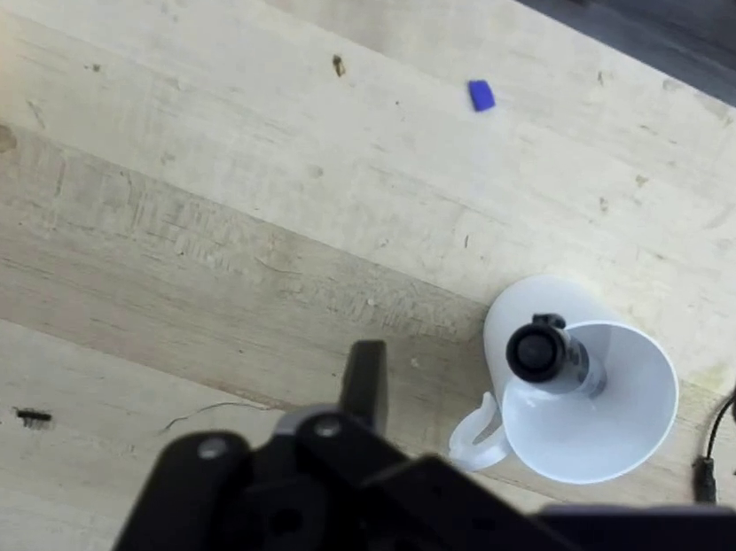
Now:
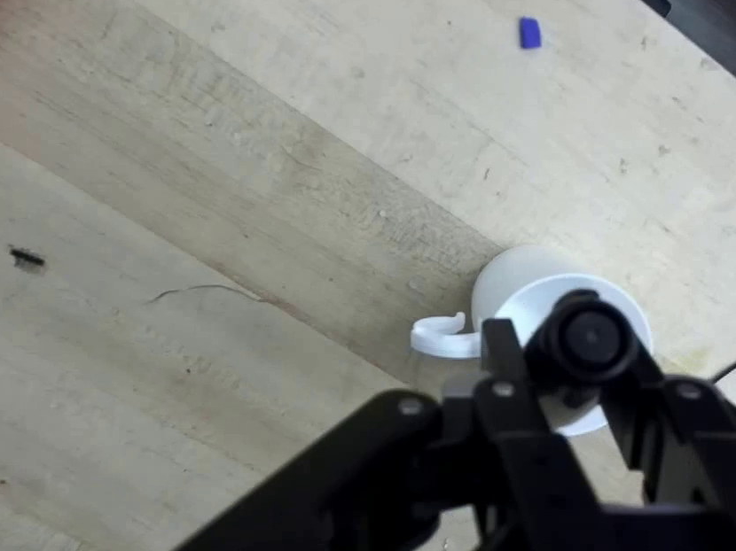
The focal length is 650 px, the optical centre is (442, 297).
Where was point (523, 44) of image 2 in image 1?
[477, 107]
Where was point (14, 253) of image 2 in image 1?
[20, 414]
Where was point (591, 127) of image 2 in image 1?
[562, 173]
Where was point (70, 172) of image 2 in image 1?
[56, 327]
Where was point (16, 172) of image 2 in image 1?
[4, 338]
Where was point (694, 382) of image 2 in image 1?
on the gripper
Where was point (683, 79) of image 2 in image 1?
[648, 106]
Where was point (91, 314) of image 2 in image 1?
[109, 455]
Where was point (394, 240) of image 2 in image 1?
[387, 324]
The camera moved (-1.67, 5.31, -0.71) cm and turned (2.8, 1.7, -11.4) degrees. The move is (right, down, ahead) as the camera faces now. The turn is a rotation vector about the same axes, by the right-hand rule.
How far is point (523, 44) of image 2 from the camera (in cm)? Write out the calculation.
Same point in image 1: (477, 107)
Lens distortion: small
With the camera's turn undone = (477, 107) rotated by (-2.8, -1.7, 11.4) degrees = (491, 150)
Shift in y = 150 - 44 = 106 px
Pixels from centre = 150 - 297 = -147 px
Depth = (focal length * move down - pixels from centre * move ahead) / shift = (650 * 5.31 - (-147) * (-0.71)) / 106 = (3451.5 - 104.37) / 106 = 3347.13 / 106 = 31.6 cm
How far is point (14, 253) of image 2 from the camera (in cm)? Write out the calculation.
Same point in image 1: (20, 414)
Lens distortion: small
With the camera's turn undone = (20, 414) rotated by (-2.8, -1.7, 11.4) degrees = (-29, 359)
Shift in y = 359 - 253 = 106 px
Pixels from centre = 359 - 297 = 62 px
Depth = (focal length * move down - pixels from centre * move ahead) / shift = (650 * 5.31 - 62 * (-0.71)) / 106 = (3451.5 - (-44.02)) / 106 = 3495.52 / 106 = 33.0 cm
